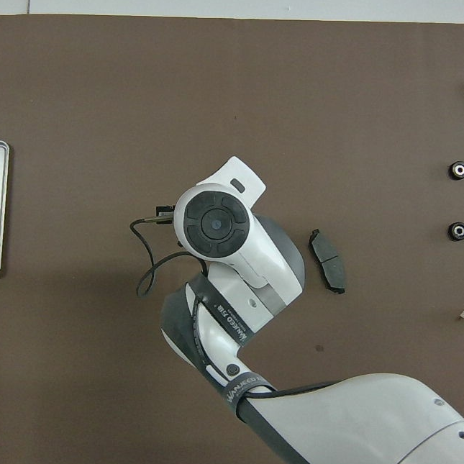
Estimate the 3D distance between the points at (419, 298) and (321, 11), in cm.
55.9
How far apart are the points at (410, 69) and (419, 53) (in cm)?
3.8
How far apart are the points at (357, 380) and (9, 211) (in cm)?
67.7
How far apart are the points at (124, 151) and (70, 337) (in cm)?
33.8
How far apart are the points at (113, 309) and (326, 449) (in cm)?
51.9
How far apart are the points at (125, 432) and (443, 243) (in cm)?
64.0
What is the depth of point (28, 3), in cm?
93.2
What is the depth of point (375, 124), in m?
0.90
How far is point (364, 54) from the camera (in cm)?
92.6
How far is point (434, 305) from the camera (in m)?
0.86
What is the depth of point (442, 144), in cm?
89.6
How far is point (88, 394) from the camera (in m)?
0.83
